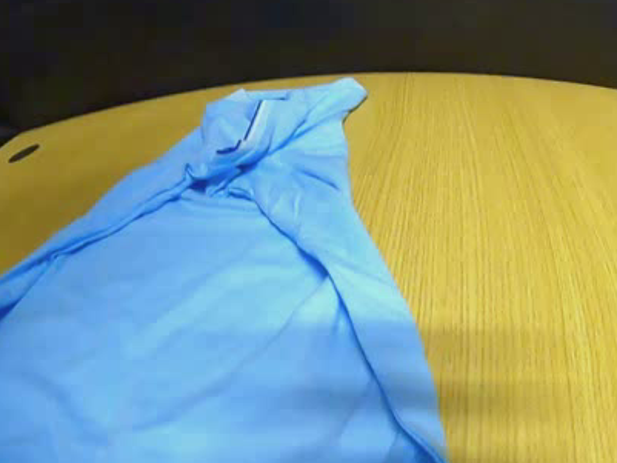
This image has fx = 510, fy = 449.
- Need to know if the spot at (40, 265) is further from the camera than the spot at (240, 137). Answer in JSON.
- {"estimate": false}
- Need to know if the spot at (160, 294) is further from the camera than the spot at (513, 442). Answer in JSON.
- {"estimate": true}
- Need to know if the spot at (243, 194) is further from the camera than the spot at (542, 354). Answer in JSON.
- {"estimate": true}
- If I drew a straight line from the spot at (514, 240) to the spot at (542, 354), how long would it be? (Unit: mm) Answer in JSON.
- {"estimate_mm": 97}
